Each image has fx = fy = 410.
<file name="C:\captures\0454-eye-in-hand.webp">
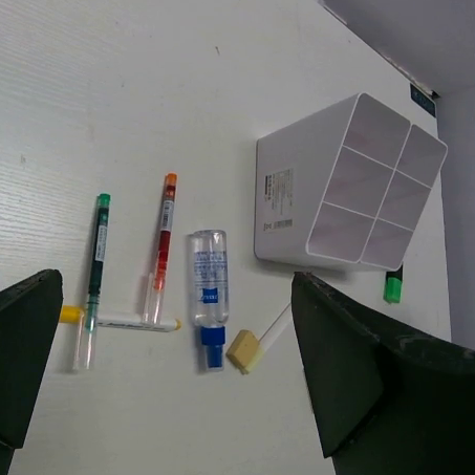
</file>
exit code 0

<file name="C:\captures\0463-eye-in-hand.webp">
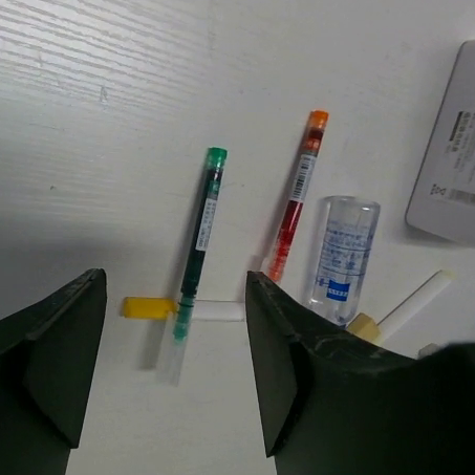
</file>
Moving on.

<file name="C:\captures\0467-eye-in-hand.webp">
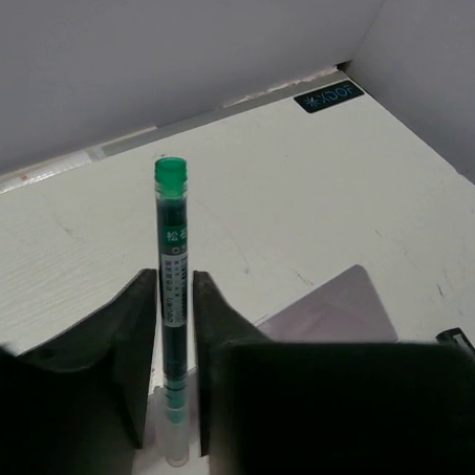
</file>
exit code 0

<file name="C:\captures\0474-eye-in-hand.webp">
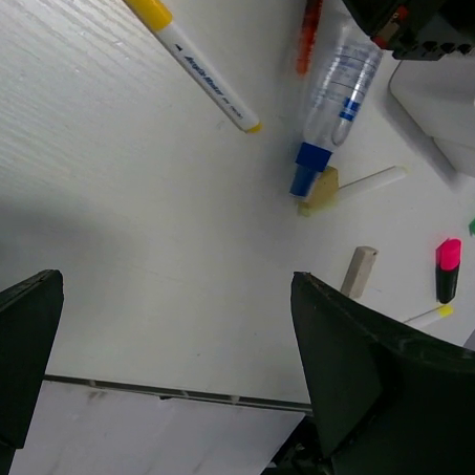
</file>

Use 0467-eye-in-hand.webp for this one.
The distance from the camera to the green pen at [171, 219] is 122 millimetres.
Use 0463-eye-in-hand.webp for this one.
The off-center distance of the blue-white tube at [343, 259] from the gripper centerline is 108 millimetres right.
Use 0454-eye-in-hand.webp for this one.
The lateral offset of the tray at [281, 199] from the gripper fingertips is 100 millimetres right.
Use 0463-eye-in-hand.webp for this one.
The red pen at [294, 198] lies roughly 136 millimetres from the fingertips.
